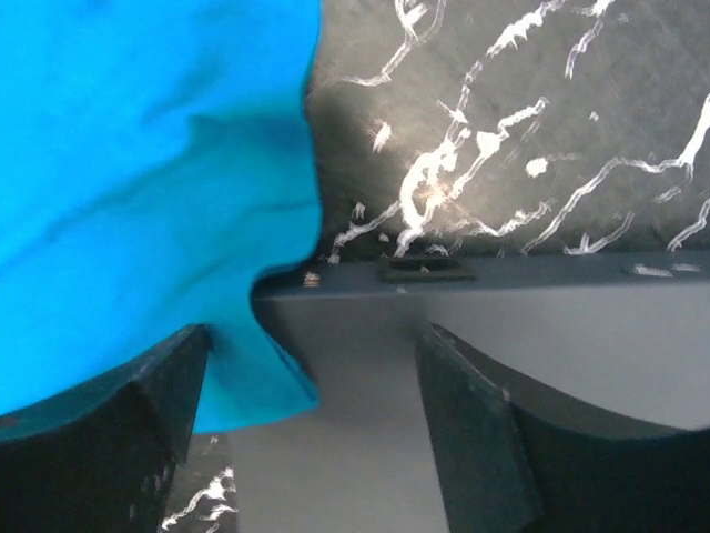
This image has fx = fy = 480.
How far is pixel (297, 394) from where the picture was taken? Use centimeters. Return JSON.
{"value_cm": 15.0}
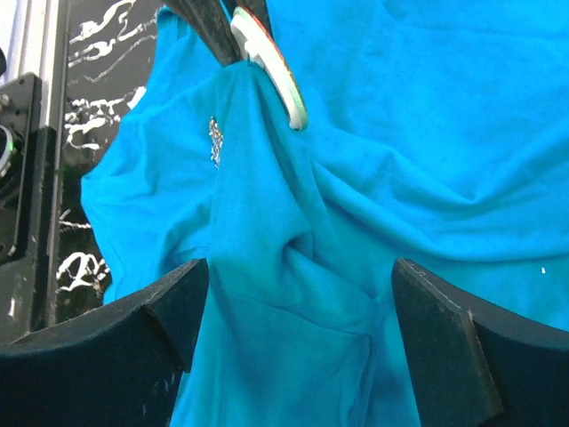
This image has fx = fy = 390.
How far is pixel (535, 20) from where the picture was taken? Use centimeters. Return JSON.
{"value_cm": 21.4}
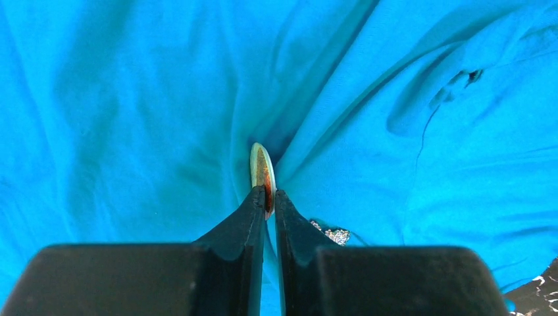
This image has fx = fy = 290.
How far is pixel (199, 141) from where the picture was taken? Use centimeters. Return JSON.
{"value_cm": 17.3}
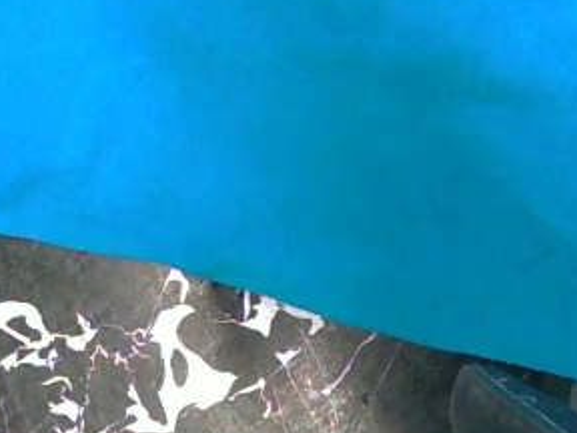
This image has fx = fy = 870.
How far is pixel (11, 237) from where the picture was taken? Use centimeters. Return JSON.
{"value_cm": 23.0}
